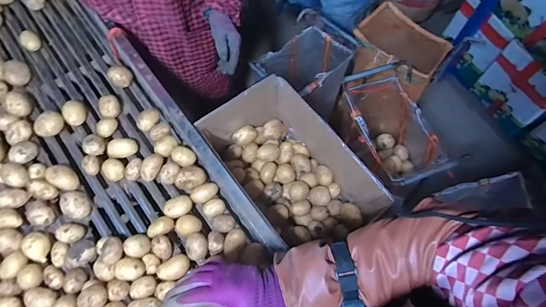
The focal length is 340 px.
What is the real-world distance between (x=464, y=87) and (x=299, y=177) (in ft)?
3.980

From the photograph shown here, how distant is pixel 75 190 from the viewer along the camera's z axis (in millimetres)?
689

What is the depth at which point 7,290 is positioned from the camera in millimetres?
605

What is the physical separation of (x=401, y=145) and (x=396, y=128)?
67mm

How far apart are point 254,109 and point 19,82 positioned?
542mm

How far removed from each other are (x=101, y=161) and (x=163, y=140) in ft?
0.453

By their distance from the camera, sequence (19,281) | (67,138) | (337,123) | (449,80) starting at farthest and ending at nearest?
1. (449,80)
2. (337,123)
3. (67,138)
4. (19,281)

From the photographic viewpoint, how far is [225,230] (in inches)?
26.88

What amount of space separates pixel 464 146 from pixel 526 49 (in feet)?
1.821

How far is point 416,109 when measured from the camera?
96.6 cm

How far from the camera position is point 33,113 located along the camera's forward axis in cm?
77.9

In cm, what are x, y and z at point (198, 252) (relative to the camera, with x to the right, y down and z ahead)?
(-14.1, 18.8, 64.6)

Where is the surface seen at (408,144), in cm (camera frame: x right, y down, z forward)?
(45.7, -3.2, 115.5)

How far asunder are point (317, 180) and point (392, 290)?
1.566 feet

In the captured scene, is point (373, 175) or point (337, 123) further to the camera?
point (337, 123)

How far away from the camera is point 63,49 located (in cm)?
85.4

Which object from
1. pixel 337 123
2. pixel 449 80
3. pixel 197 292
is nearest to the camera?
pixel 197 292

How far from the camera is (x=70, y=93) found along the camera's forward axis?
2.651ft

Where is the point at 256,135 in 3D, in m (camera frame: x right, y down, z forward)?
(-0.044, -0.047, 0.900)

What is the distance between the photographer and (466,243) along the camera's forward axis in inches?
12.71

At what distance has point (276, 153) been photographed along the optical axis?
0.886m

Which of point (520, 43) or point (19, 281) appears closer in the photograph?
point (19, 281)

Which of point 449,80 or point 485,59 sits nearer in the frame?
point 485,59
